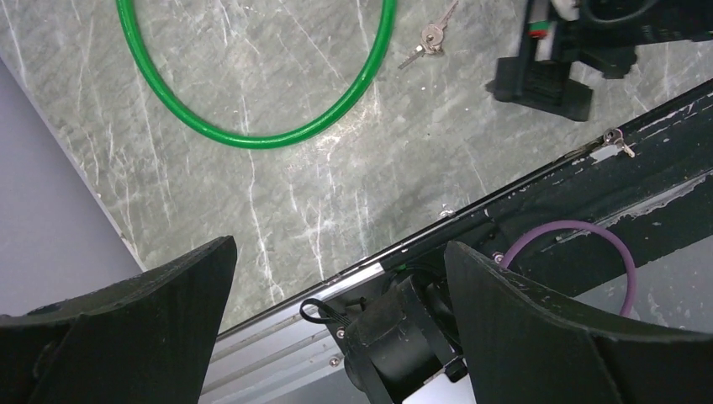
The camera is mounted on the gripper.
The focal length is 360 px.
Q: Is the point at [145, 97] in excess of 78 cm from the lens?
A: no
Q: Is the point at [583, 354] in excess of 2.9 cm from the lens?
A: yes
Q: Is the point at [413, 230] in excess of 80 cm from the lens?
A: no
